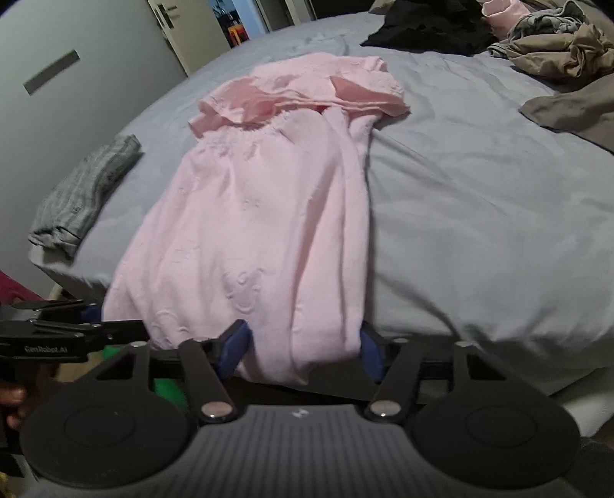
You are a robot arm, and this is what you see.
Work out how much farther the spot at pixel x=228, y=346 lies from the camera than the spot at pixel x=149, y=372 does. Round it. Reply in plain English.
About 3 cm further away.
Along the viewing direction, how far away is the spot at pixel x=454, y=304? Round it. Reply in plain English.
Approximately 14 cm.
Compute the depth difference, the spot at pixel x=155, y=61 minus the spot at pixel x=383, y=183. Round it. Reply in plain English.
It's 135 cm farther away.
Tell me if the spot at pixel x=492, y=245 is beyond 40 cm from the camera. Write 1 for yes and 0 for no.
0
Give me the depth of the spot at pixel x=504, y=235. Round it. Reply in plain English.
That's 14 cm.
What is the distance between the spot at pixel x=383, y=183 and the spot at pixel x=149, y=372, measured point to point? Round it. Reply in plain English.
roughly 19 cm
